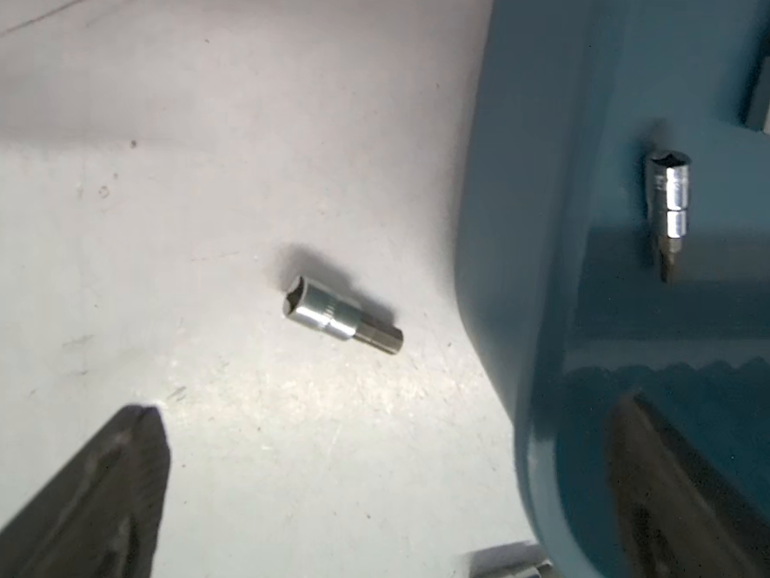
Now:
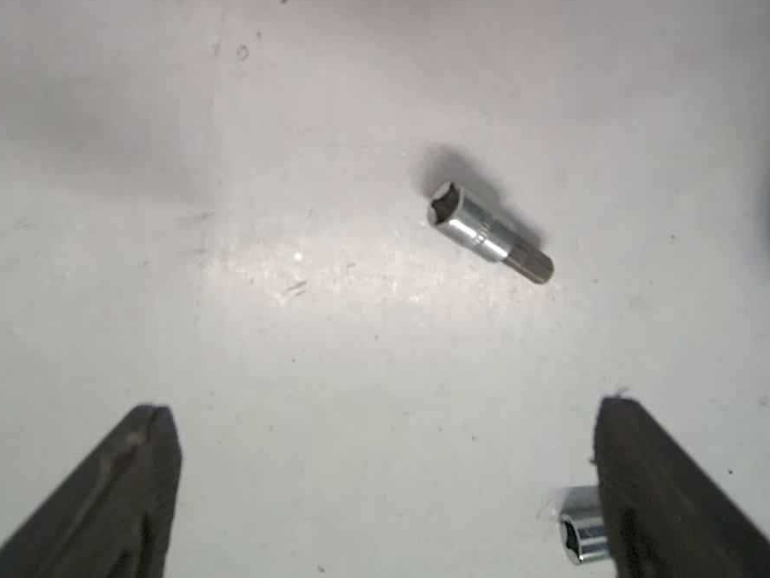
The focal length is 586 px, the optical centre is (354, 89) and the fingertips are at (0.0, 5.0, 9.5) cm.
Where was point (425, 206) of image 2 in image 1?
[282, 300]
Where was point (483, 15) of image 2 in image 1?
[304, 133]
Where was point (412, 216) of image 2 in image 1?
[272, 311]
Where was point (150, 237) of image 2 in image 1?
[36, 366]
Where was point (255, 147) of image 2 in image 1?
[123, 270]
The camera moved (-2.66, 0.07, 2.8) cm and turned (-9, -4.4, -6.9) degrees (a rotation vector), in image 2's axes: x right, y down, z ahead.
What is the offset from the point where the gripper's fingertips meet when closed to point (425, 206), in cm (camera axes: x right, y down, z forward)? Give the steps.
Same point in image 1: (282, 300)
Lens distortion: small
With the camera's turn undone = (282, 300) rotated by (9, 4.4, 6.9) degrees = (311, 193)
Parallax in x = 311 - 425 = -114 px
Pixels from centre = 311 - 354 = -43 px
Depth = (focal length · move right - pixels from centre · move ahead) / parallax = (586 · (-2.66) - (-43) · 2.8) / (-114) = (-1558.76 - (-120.4)) / (-114) = -1438.36 / (-114) = 12.6 cm
Right of the camera = (x - centre x) · depth / focal length = (425 - 354) · 12.6 / 586 = 1.5 cm
Down from the camera = (y - centre y) · depth / focal length = (206 - 89) · 12.6 / 586 = 2.5 cm
Offset = (right, down, depth) - fingertips = (1.5, 2.5, 12.6) - (0.0, 5.0, 9.5) = (1.5, -2.5, 3.1) cm
Is that point where the fingertips would close? no
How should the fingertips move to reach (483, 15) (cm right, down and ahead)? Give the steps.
Same point in image 1: (304, 133)
Lens distortion: small
With the camera's turn undone = (304, 133) rotated by (9, 4.4, 6.9) degrees = (350, 37)
Parallax in x = 350 - 483 = -133 px
Pixels from centre = 350 - 354 = -4 px
Depth = (focal length · move right - pixels from centre · move ahead) / parallax = (586 · (-2.66) - (-4) · 2.8) / (-133) = (-1558.76 - (-11.2)) / (-133) = -1547.56 / (-133) = 11.6 cm
Right of the camera = (x - centre x) · depth / focal length = (483 - 354) · 11.6 / 586 = 2.6 cm
Down from the camera = (y - centre y) · depth / focal length = (15 - 89) · 11.6 / 586 = -1.5 cm
Offset = (right, down, depth) - fingertips = (2.6, -1.5, 11.6) - (0.0, 5.0, 9.5) = (2.6, -6.5, 2.1) cm
Is that point where the fingertips would close? no
